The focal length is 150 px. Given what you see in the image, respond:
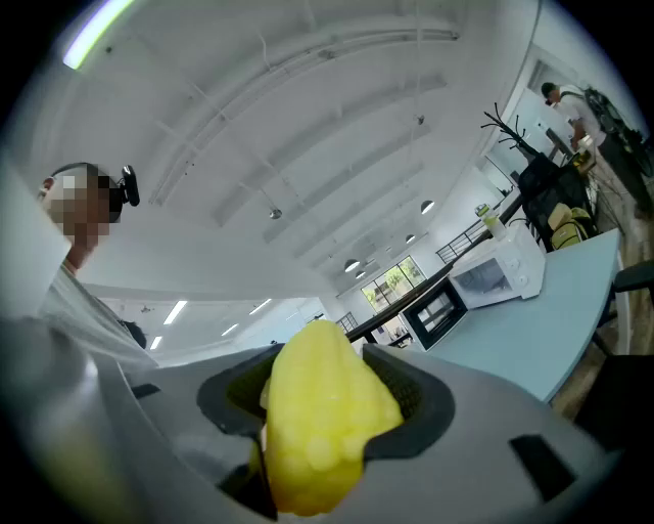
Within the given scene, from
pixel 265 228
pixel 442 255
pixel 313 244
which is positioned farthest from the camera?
pixel 442 255

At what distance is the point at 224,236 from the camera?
2.68 meters

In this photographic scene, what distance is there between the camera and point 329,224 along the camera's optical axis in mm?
4672

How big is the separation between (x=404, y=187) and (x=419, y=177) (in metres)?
0.74

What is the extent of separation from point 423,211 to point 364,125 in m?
3.05

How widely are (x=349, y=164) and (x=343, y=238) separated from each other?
2821 millimetres

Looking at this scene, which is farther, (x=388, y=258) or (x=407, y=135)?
(x=388, y=258)

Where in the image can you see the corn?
(319, 421)

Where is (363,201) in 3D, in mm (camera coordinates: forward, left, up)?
(4511, -1145, 2047)

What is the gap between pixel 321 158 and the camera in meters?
2.60

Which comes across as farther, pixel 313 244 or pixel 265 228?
pixel 313 244

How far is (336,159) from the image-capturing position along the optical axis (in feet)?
9.19

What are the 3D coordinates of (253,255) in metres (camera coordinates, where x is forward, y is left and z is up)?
(3.317, 1.635, 0.271)

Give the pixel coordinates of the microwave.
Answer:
[502,272]

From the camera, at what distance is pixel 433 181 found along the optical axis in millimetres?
4476

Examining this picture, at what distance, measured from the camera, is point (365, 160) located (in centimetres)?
318.0

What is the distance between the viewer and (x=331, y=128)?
2.06 m

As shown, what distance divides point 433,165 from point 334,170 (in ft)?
12.08

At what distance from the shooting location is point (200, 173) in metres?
1.58
